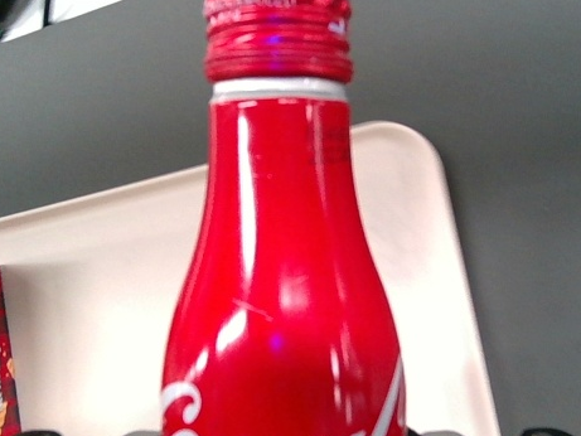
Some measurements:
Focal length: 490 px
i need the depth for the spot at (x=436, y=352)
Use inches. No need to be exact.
roughly 11 inches
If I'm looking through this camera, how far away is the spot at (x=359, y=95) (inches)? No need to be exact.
roughly 12 inches
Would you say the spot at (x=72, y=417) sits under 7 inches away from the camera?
no
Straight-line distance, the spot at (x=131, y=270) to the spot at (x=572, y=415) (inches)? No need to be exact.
roughly 11 inches
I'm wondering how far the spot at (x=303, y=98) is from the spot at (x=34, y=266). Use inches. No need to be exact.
roughly 13 inches
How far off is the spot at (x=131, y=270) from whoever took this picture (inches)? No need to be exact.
roughly 13 inches
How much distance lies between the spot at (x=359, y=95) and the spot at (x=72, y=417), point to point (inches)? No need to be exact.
roughly 11 inches
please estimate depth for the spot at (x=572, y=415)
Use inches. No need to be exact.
roughly 10 inches
